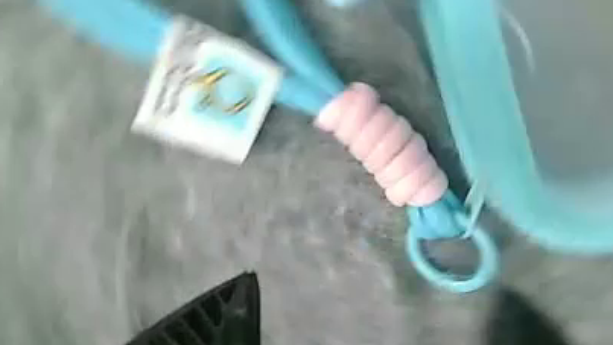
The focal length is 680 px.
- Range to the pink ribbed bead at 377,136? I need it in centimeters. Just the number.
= 17.2
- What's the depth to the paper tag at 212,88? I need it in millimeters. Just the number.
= 177
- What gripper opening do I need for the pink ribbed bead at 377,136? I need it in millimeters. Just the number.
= 15
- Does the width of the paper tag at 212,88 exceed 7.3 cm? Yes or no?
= No
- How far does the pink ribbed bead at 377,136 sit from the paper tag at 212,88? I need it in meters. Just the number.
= 0.045
